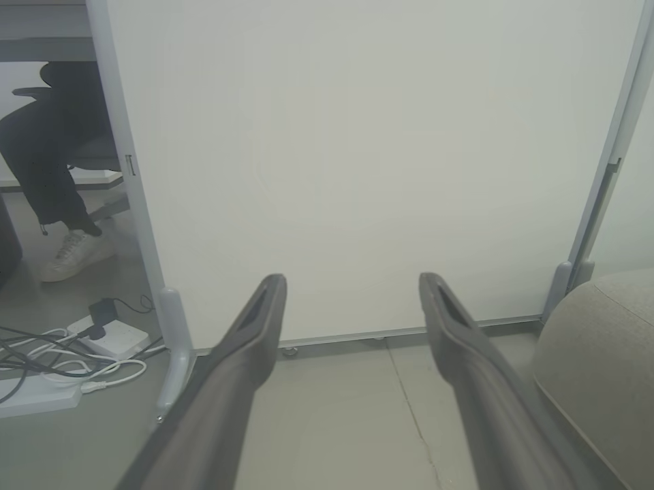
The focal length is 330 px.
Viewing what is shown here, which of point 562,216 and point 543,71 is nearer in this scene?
point 543,71

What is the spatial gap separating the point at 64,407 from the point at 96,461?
187 millimetres

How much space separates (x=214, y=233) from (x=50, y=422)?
52.6 cm

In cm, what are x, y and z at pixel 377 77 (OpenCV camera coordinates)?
(8.9, -29.3, 58.6)

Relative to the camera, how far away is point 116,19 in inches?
20.22

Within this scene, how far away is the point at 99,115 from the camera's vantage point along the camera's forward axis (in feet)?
4.252

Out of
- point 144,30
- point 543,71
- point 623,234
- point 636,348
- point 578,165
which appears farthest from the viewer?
point 623,234

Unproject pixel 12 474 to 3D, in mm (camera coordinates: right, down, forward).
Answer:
(-566, 411, 590)

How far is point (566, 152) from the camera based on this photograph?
685mm

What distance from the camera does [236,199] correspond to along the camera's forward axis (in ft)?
2.114

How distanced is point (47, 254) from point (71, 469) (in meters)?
1.185

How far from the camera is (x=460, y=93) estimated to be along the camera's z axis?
2.007ft

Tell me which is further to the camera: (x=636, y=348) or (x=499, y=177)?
(x=499, y=177)

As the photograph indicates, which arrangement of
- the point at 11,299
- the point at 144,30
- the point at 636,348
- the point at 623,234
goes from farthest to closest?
1. the point at 11,299
2. the point at 623,234
3. the point at 144,30
4. the point at 636,348

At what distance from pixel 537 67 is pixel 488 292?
51.0 cm

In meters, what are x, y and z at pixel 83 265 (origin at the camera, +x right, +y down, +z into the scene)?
(-0.937, 0.079, 1.348)

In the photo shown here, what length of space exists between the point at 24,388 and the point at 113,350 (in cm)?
18.2

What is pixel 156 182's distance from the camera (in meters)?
0.616

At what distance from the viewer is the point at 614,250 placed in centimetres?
81.1

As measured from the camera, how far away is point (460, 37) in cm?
57.3

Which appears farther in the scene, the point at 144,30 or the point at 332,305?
the point at 332,305

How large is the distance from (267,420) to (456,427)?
391mm

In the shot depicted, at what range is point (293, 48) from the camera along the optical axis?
0.554 m
